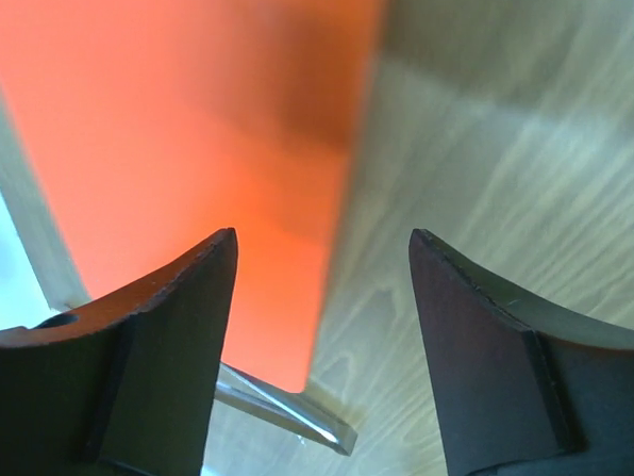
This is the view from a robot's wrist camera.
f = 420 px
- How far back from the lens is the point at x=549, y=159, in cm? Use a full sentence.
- In camera coordinates, the point at x=549, y=159 has a depth of 18 cm.
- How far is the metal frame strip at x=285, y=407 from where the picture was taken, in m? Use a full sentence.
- From the lens, the metal frame strip at x=285, y=407 is about 0.44 m away.
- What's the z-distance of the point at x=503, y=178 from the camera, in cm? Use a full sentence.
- The estimated depth of the point at x=503, y=178 from the camera is 19 cm.
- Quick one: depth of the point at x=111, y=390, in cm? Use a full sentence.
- The estimated depth of the point at x=111, y=390 from the camera is 7 cm.
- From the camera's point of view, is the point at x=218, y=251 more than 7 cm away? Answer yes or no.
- yes
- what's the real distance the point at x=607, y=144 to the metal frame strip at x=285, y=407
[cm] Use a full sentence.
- As the crow flies, the point at x=607, y=144 to the metal frame strip at x=285, y=407 is 38 cm.
